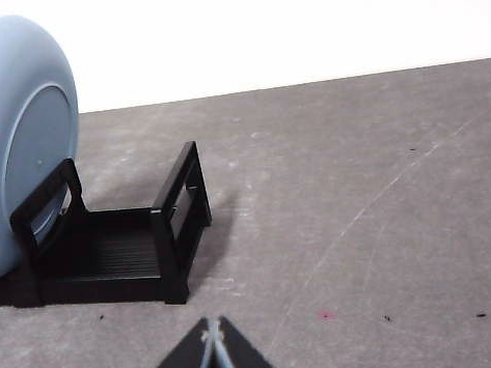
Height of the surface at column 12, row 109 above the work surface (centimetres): 15
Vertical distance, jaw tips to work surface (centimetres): 12
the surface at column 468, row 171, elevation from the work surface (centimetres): 0
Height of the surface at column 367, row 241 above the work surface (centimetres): 0
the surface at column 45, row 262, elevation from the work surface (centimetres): 2
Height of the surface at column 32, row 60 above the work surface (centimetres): 17
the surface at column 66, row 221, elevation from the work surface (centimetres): 3
